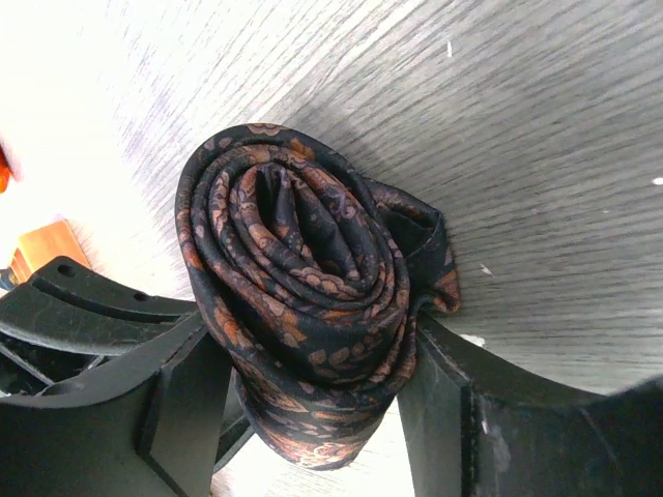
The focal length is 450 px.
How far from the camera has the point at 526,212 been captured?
92 millimetres

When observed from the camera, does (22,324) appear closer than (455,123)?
No

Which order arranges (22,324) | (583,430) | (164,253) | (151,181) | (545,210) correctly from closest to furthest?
(583,430) → (545,210) → (22,324) → (151,181) → (164,253)

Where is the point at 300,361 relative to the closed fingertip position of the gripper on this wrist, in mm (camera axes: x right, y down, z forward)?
(0, 5, -51)

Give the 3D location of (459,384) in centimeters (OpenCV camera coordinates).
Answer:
(2.3, 2.5, 8.1)

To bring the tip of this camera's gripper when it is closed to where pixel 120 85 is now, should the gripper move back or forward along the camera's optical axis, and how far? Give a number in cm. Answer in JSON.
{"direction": "forward", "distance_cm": 4.1}

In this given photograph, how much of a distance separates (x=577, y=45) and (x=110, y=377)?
9.9cm

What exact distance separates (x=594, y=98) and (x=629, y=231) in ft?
0.080

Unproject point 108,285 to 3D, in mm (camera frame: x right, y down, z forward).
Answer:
(-90, 15, 178)

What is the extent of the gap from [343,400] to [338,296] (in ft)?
0.077

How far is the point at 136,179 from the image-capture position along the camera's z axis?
220 millimetres

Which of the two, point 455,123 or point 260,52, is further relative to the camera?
point 260,52

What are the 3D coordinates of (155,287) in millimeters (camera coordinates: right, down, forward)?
(-107, 24, 269)

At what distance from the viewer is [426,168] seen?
0.104m

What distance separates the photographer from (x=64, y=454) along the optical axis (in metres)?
0.052

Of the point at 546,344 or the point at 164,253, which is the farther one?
the point at 164,253

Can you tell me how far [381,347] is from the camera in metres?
0.102

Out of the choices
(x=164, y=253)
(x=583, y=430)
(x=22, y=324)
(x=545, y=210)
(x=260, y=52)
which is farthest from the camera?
(x=164, y=253)

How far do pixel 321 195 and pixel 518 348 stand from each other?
6.0 centimetres

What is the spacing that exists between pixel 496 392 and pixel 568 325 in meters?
0.037

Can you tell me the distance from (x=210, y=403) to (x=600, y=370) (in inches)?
3.64

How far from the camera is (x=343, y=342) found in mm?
95

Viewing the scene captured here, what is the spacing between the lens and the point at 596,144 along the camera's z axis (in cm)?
7.9

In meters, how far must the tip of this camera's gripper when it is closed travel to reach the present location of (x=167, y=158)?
0.094

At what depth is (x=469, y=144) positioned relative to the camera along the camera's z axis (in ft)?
0.310

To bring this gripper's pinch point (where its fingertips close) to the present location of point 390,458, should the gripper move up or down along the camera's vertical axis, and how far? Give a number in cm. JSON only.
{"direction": "down", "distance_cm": 6.0}

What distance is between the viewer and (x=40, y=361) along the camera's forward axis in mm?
148
